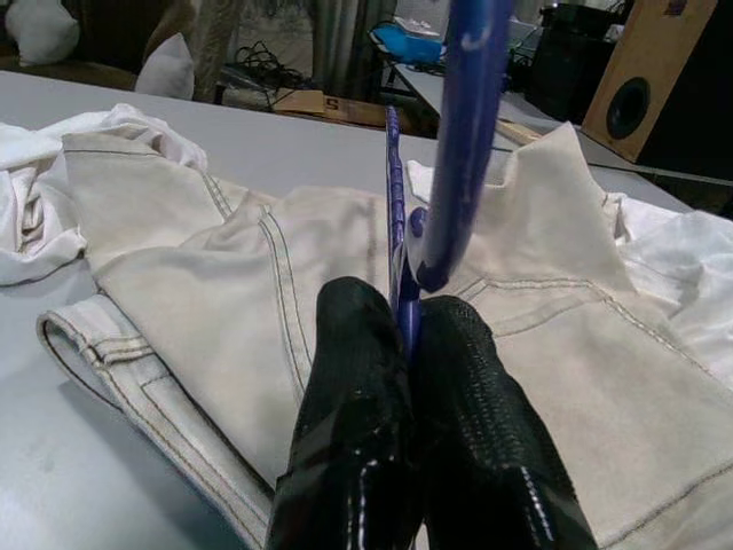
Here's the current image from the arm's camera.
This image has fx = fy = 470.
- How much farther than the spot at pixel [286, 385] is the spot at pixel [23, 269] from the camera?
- Around 8.7 centimeters deeper.
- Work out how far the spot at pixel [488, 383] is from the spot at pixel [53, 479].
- About 20.4 centimeters apart.
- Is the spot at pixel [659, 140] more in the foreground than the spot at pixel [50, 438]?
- No
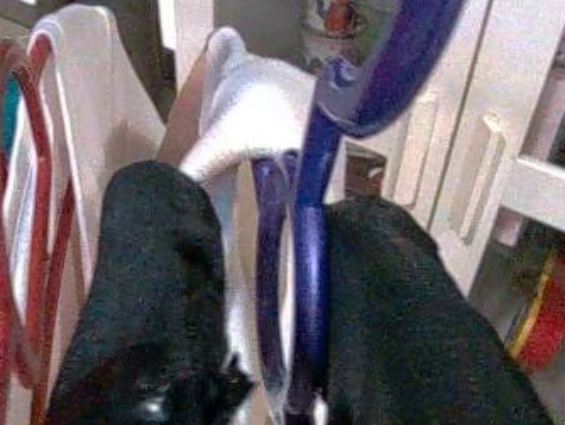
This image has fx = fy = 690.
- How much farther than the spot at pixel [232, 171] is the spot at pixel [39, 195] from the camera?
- Around 7.3 centimeters deeper.
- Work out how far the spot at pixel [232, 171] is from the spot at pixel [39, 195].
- About 9.6 centimeters apart.
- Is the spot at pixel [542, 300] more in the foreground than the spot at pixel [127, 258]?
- No
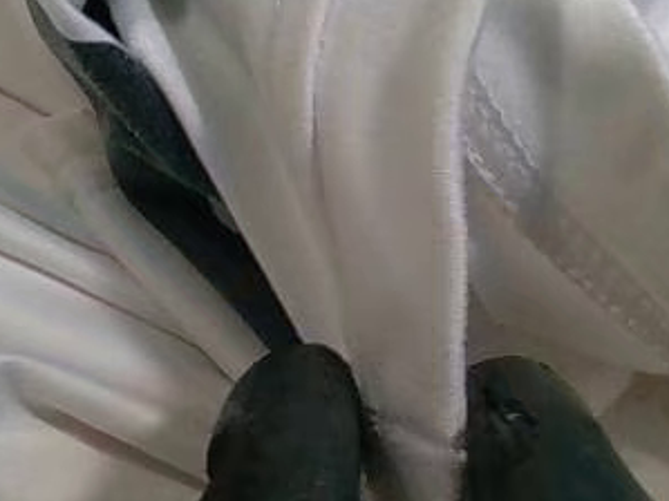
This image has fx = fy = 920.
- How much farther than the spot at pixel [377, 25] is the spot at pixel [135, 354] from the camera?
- Around 3.6 centimeters deeper.
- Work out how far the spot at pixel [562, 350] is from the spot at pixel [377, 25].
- About 4.0 centimeters apart.
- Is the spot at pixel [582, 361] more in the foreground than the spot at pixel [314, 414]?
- No
